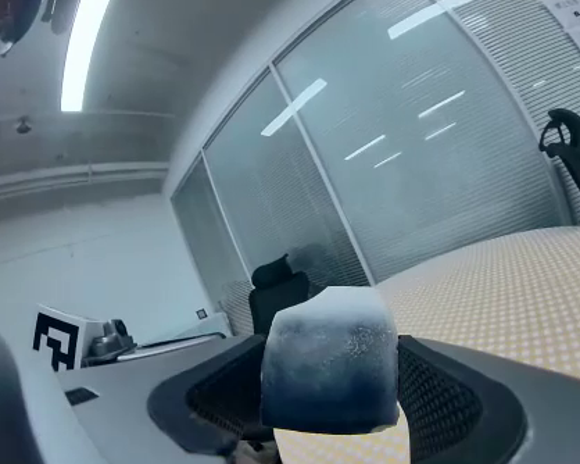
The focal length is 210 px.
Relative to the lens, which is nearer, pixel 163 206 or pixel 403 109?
pixel 403 109

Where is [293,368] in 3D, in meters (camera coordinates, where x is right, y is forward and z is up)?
(0.000, 0.081, -0.058)

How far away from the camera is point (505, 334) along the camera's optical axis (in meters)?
0.222

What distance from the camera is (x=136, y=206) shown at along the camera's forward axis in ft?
8.203

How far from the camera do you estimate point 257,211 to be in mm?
1659

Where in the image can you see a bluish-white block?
[330, 363]

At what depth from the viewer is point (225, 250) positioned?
2.053m

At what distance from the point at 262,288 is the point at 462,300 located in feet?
3.911

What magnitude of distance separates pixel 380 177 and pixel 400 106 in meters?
0.385

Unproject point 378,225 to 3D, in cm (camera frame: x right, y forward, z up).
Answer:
(47.7, 107.3, 3.5)

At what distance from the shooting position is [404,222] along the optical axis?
0.976m

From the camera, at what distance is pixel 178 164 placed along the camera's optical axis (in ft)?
7.741

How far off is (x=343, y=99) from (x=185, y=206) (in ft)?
6.928

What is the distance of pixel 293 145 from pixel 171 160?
1916 millimetres

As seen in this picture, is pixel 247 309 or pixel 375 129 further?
pixel 247 309

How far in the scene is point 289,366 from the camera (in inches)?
3.21

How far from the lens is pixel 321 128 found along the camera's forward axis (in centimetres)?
118.3

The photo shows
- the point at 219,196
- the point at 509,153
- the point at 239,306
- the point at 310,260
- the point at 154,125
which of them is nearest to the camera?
the point at 509,153
